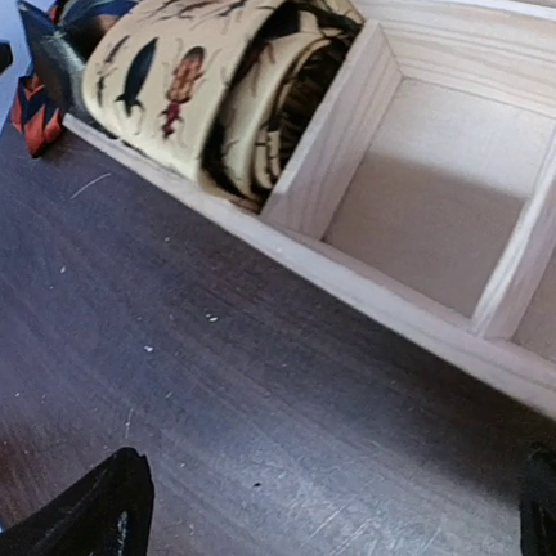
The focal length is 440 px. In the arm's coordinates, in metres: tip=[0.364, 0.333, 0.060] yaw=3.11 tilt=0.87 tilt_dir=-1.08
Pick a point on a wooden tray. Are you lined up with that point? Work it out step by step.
Wooden tray: at (503, 183)
Going straight down, the gripper lands at: (405, 449)
Gap right in the image ~ 0.040 m
Gap up in the image ~ 0.082 m
Image right, in the arm's axes = (cos(yaw), sin(yaw)) = (cos(3.11), sin(3.11)) = (-1.000, 0.032)
Image up, in the arm's axes = (-sin(yaw), cos(yaw)) = (-0.032, -1.000)
Move = gap right * image right + gap up * image up = 0.040 * (-1.000, 0.032) + 0.082 * (-0.032, -1.000) = (-0.043, -0.081) m
Goal = tip + move = (0.364, 0.333) + (-0.043, -0.081) = (0.321, 0.252) m
Distance to move = sqrt((-0.043)**2 + (-0.081)**2) = 0.092 m
Lined up (within 0.02 m)? 0.092 >= 0.02, so no
